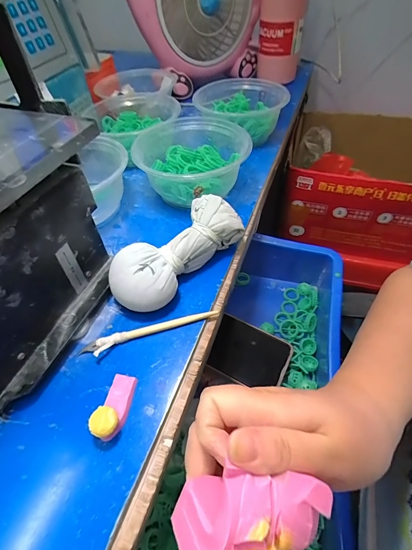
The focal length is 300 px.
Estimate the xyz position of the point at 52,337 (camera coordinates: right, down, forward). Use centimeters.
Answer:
(-12.4, 5.0, 24.6)

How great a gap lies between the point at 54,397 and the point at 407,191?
60.8 centimetres

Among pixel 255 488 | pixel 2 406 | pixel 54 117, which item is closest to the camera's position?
pixel 255 488

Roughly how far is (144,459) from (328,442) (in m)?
0.12

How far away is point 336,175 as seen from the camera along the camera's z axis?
0.56 meters

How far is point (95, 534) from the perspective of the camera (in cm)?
17.6

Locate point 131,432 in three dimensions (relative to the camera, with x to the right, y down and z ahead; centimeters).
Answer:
(-5.2, 10.9, 21.0)

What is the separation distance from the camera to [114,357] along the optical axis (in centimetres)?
24.8

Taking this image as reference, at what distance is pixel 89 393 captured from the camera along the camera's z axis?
23.0 cm

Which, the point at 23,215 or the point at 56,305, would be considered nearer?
the point at 23,215

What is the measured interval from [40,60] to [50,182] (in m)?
0.24

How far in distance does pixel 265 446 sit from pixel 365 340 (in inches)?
5.74

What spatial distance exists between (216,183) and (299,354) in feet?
0.76

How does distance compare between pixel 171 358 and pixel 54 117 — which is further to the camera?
pixel 171 358

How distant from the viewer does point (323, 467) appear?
145 mm

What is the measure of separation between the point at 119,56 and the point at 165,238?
71.5 cm

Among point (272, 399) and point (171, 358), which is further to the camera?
point (171, 358)

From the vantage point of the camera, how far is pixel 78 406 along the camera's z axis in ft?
0.73

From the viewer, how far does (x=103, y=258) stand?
0.29 m

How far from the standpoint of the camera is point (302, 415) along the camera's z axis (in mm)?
157

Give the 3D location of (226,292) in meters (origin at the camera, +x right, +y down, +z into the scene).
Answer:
(0.019, 0.016, 0.290)

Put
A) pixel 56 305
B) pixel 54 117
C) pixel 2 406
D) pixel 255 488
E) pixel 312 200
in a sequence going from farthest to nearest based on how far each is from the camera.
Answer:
pixel 312 200 > pixel 56 305 > pixel 2 406 > pixel 54 117 > pixel 255 488

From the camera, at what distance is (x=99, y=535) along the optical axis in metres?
0.18
